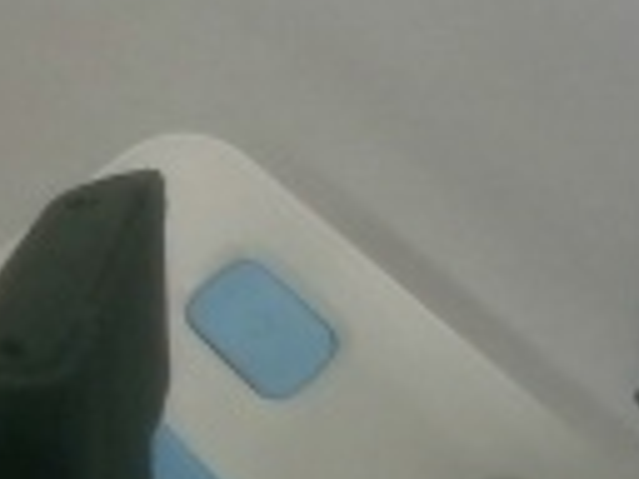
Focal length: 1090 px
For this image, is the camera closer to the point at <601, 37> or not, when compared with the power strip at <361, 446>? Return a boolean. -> False
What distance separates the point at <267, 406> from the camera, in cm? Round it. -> 12 centimeters.
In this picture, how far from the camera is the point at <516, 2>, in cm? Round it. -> 18 centimeters.
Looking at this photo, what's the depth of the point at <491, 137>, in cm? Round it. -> 17 centimeters.
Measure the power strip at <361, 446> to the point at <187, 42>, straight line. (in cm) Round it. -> 9 centimeters.
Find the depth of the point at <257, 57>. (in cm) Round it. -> 18 centimeters.
